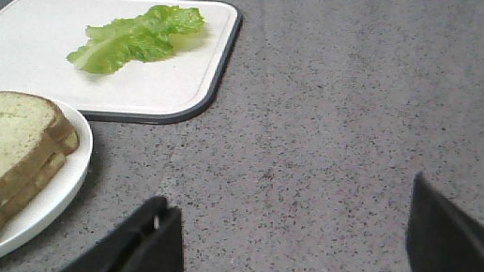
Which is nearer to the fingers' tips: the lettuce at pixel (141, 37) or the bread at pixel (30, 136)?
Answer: bread
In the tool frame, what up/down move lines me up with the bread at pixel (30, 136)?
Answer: 3.2 inches down
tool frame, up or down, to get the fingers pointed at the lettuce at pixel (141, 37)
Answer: down
